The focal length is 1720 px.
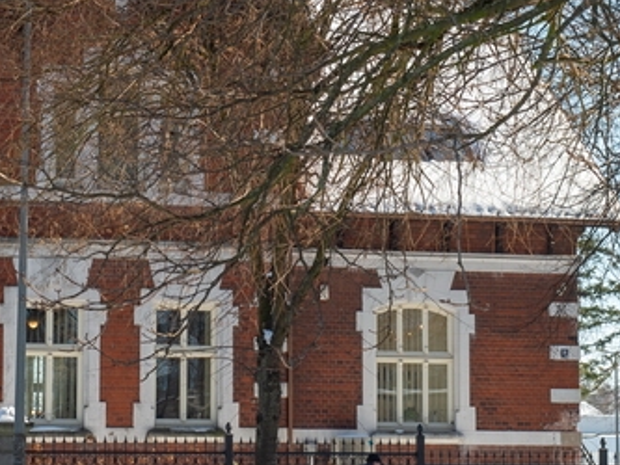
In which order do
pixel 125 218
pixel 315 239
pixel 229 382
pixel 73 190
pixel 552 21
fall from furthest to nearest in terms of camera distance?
pixel 229 382 > pixel 125 218 > pixel 315 239 > pixel 73 190 > pixel 552 21

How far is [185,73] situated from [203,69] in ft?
0.45

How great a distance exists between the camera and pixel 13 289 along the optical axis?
28.0 m

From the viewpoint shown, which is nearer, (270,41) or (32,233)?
(270,41)

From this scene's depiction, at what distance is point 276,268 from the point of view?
1607 cm

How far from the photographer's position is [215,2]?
34.1 feet

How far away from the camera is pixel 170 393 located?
97.4 ft

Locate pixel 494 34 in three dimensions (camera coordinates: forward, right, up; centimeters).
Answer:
(909, 98, 105)

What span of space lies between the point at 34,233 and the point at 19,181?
994 centimetres

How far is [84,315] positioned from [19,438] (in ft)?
26.0

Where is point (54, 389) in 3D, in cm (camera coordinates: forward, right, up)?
(2906, -431, -266)

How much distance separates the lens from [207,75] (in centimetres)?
1101

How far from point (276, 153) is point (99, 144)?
6.49 ft

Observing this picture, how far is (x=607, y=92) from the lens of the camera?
1061cm

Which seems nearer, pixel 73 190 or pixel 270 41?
pixel 270 41

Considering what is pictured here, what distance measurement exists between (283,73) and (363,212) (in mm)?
3739

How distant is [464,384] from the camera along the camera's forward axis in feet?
101

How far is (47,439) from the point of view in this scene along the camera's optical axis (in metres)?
28.2

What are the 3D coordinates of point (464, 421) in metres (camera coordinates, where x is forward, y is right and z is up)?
(30.59, 2.76, -3.37)

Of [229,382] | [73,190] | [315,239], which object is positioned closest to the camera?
[73,190]

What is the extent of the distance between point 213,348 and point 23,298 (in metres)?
8.36

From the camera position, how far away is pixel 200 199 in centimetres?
1364
